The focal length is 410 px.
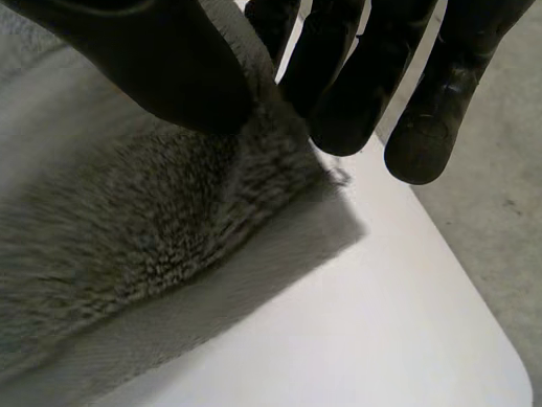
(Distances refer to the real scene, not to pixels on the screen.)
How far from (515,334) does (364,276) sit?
1.118 ft

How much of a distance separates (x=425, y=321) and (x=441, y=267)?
0.13 metres

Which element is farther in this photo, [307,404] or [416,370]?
[416,370]

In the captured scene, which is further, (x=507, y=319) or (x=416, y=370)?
(x=507, y=319)

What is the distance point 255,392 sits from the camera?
0.876 ft

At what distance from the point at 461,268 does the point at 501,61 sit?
0.990ft

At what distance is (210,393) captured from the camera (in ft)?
0.81

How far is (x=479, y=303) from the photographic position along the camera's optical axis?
0.59 m

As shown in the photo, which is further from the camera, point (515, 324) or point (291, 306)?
point (515, 324)

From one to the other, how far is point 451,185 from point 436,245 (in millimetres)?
92

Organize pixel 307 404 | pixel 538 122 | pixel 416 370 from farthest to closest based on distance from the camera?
pixel 538 122 → pixel 416 370 → pixel 307 404

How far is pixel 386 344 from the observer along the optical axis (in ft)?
1.27

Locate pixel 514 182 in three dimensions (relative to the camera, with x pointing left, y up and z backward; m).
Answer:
(-0.335, 0.029, -0.553)

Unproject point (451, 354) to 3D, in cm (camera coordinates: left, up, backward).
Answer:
(-20.2, -16.8, -46.0)

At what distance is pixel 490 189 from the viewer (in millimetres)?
574

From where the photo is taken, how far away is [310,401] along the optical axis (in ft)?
0.96

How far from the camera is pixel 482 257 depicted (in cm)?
60.2

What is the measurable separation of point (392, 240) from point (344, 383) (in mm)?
223

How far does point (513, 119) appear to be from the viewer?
536 millimetres

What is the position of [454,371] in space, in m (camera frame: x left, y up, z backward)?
(-0.199, -0.182, -0.447)

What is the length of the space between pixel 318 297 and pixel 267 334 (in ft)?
0.23

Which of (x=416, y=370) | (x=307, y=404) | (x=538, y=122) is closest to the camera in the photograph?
(x=307, y=404)

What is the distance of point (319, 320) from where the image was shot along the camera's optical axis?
13.39 inches
